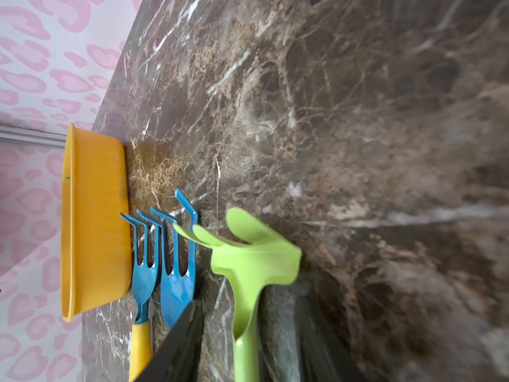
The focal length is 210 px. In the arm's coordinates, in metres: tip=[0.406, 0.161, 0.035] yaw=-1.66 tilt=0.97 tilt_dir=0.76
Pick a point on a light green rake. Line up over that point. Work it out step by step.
Light green rake: at (254, 261)
Spot straight below the gripper: (284, 303)
Error right in the picture ≈ -0.016 m
Error up in the picture ≈ 0.018 m
Picture right, in the arm's axes = (cos(yaw), sin(yaw)) = (cos(-1.66), sin(-1.66)) = (-0.089, -0.996)
Picture up, in the arm's axes = (-sin(yaw), cos(yaw)) = (0.996, -0.089)
Move = error right × picture right + error up × picture up = -0.016 × (-0.089, -0.996) + 0.018 × (0.996, -0.089) = (0.019, 0.014) m
New position = tip + move = (0.406, 0.161) + (0.019, 0.014) = (0.425, 0.175) m
Length of the move = √(0.019² + 0.014²) = 0.024 m
Already lined up (within 0.02 m)? 0.024 ≥ 0.02, so no
